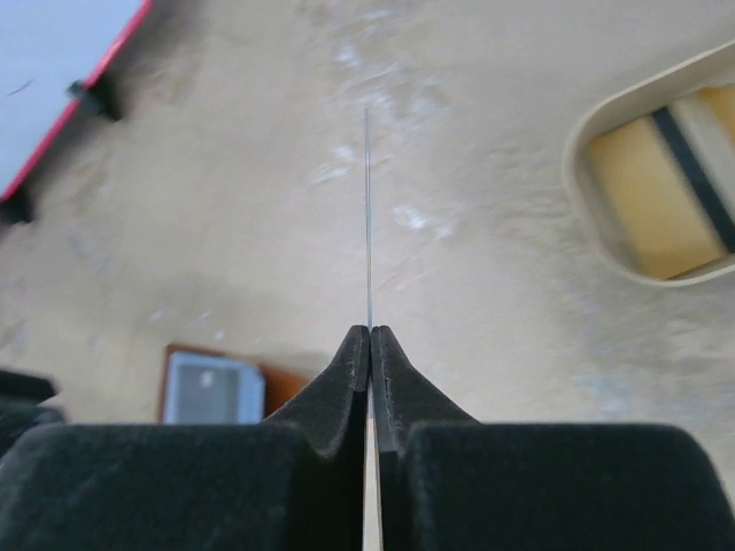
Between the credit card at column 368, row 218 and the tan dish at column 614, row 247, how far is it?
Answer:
about 15.8 centimetres
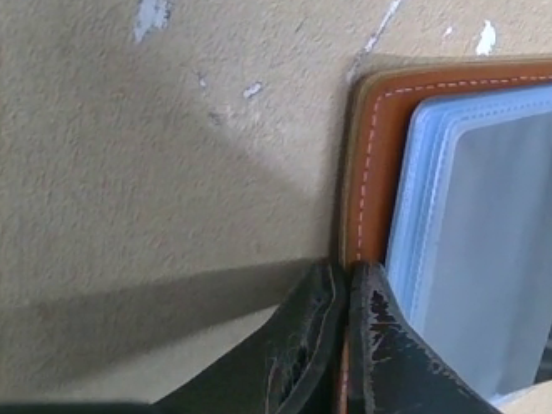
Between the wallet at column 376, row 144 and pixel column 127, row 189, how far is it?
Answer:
about 4.7 centimetres
